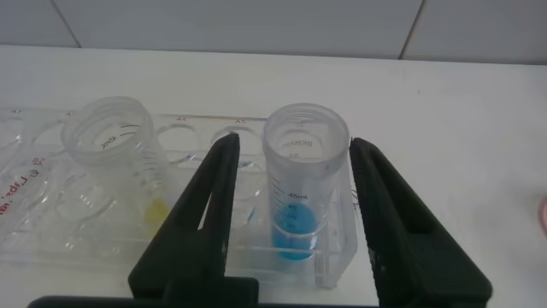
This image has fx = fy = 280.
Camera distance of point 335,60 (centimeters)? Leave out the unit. 33.1
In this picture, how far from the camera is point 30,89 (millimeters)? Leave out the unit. 305
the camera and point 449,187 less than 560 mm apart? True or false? true
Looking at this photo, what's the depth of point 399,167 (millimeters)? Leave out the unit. 237
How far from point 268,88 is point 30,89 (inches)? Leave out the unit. 10.5
